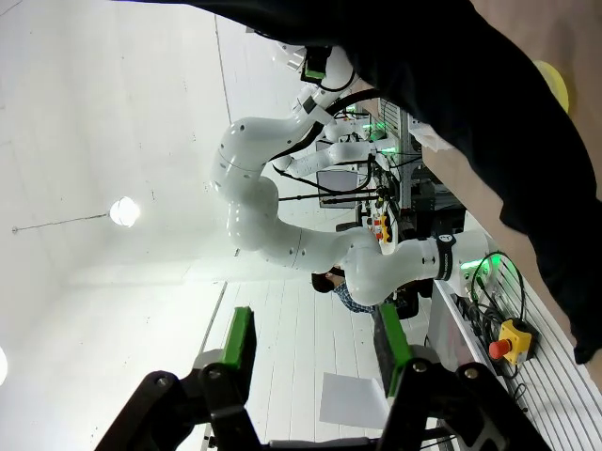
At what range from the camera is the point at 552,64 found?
303 mm

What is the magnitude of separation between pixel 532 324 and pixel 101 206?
19.142 feet

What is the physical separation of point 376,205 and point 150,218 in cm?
397.4

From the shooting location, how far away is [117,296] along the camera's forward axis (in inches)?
147.12

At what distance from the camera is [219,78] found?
4.13 meters

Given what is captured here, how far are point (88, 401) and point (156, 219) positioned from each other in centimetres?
330.5

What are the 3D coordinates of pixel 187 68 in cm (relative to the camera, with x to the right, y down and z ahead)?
(-154.9, -218.7, 402.1)

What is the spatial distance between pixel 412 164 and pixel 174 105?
144.57 inches

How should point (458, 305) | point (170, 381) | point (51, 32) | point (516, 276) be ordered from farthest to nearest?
point (51, 32) → point (458, 305) → point (516, 276) → point (170, 381)

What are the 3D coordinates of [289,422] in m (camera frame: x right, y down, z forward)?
(-0.100, 1.358, 2.155)

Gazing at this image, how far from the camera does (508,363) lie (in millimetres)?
698

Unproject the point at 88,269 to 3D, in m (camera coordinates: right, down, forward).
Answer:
(-3.173, 0.562, 4.326)

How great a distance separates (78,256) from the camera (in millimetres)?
4357

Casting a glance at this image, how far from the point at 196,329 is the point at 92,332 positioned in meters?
1.26

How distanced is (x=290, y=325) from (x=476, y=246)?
255.3 cm

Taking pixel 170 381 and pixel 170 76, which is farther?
pixel 170 76

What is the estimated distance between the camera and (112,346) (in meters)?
2.94

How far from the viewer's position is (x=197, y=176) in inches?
188.38

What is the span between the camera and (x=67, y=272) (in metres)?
4.09

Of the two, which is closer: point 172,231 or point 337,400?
point 337,400

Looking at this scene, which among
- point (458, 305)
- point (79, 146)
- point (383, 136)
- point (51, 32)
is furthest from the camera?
point (79, 146)

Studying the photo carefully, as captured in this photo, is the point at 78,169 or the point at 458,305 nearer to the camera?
the point at 458,305

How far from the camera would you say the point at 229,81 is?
4.17m
